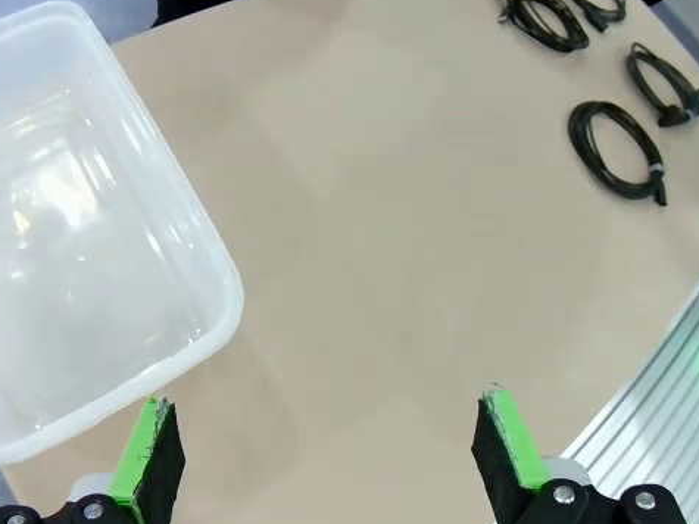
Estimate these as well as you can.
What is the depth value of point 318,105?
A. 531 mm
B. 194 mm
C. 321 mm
A. 531 mm

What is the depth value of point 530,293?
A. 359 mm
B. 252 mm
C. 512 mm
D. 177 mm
C. 512 mm

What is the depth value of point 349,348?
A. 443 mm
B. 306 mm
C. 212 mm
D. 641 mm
A. 443 mm

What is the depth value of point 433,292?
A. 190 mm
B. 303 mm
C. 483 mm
C. 483 mm

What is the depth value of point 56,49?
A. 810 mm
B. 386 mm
B. 386 mm

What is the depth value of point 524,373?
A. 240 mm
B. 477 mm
B. 477 mm

